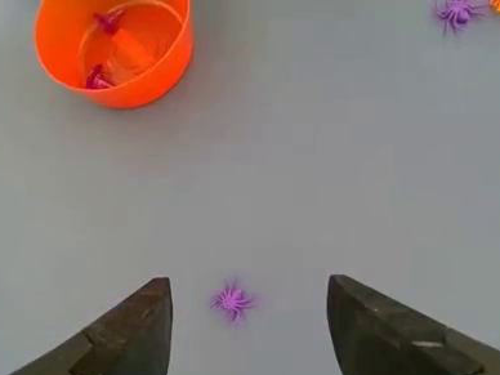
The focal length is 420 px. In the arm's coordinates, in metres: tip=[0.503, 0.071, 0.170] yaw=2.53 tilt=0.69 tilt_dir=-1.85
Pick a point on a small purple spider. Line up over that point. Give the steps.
Small purple spider: at (233, 300)
Where the gripper would land: (290, 330)
Error right in the picture ≈ -0.035 m
Error up in the picture ≈ 0.020 m
Picture right, in the arm's axes = (cos(yaw), sin(yaw)) = (cos(2.53), sin(2.53)) = (-0.819, 0.574)
Picture up, in the arm's axes = (-sin(yaw), cos(yaw)) = (-0.574, -0.819)
Move = error right × picture right + error up × picture up = -0.035 × (-0.819, 0.574) + 0.020 × (-0.574, -0.819) = (0.017, -0.036) m
New position = tip + move = (0.503, 0.071) + (0.017, -0.036) = (0.520, 0.035) m
Distance to move = √(0.017² + (-0.036)²) = 0.040 m
Lined up to begin with (within 0.02 m)? 0.040 ≥ 0.02, so no
